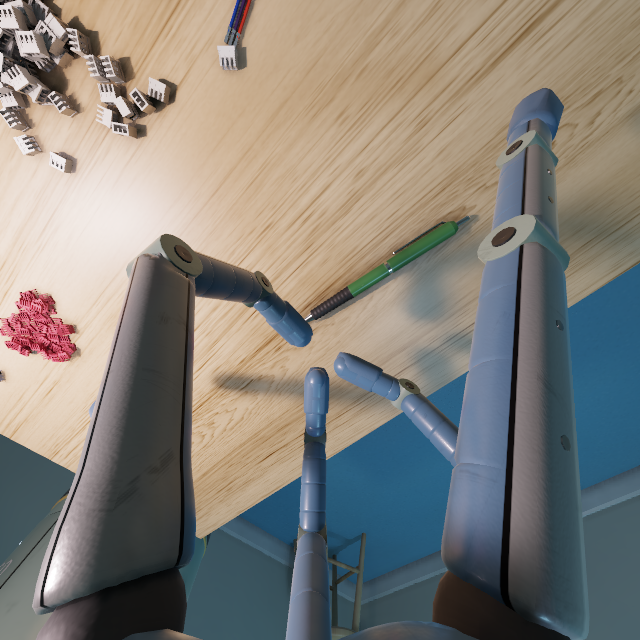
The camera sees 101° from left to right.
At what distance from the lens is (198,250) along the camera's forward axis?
0.609 ft

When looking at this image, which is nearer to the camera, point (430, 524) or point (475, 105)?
point (475, 105)

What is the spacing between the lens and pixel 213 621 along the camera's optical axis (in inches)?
46.39

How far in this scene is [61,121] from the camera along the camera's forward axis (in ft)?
0.51

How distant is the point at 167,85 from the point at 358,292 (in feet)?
0.54

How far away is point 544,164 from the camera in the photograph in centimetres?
7.5

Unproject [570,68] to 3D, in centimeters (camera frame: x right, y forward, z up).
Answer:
(13.8, 14.3, 13.8)

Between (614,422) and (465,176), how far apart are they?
5.815ft

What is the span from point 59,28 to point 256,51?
98 mm

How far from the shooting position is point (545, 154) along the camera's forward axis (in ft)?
0.26

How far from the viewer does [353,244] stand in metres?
0.18

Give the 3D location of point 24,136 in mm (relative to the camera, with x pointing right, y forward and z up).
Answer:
(-175, 155, 109)

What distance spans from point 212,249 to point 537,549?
0.20m

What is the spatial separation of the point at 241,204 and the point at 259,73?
6.9cm

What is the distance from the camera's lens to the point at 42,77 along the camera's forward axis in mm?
147

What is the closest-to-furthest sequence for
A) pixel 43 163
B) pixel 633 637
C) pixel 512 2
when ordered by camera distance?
pixel 512 2 → pixel 43 163 → pixel 633 637

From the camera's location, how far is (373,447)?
131.1 centimetres

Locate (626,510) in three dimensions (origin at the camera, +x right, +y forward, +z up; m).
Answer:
(1.510, 1.283, -0.938)

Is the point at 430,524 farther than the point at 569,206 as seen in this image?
Yes

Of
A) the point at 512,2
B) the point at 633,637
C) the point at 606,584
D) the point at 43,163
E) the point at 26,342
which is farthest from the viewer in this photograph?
the point at 606,584

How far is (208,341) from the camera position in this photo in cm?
21.6

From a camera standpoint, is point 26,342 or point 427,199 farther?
point 26,342

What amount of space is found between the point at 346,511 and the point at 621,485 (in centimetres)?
143.4
